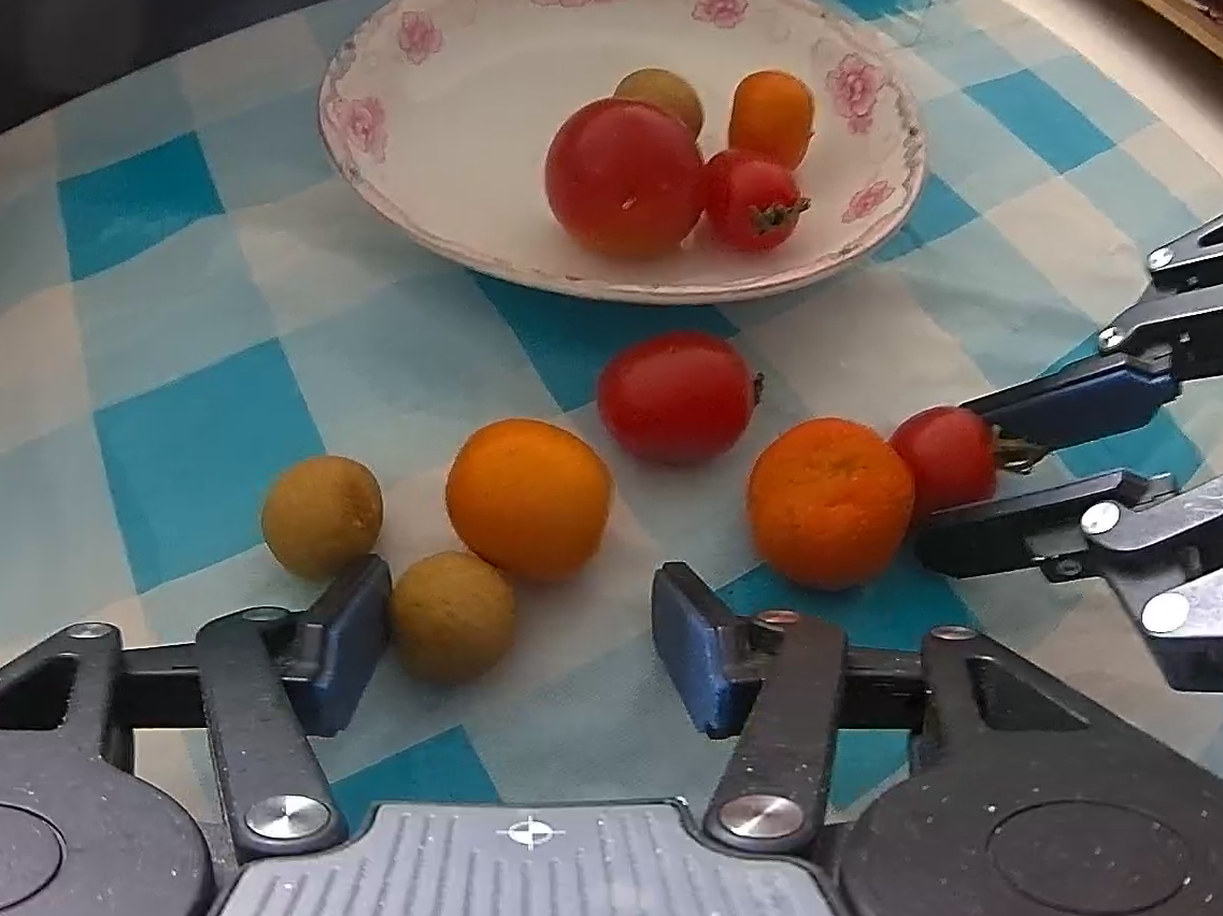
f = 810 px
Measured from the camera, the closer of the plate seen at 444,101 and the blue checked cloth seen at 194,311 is the blue checked cloth.
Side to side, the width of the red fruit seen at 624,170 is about 41 mm.
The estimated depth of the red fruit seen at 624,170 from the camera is 193 mm.
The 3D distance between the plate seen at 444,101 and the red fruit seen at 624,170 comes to 92 mm.
